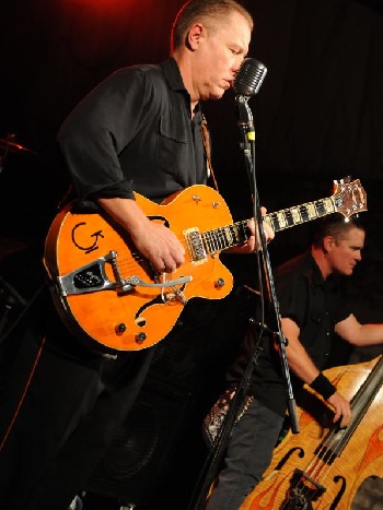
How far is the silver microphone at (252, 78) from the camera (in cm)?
240.2
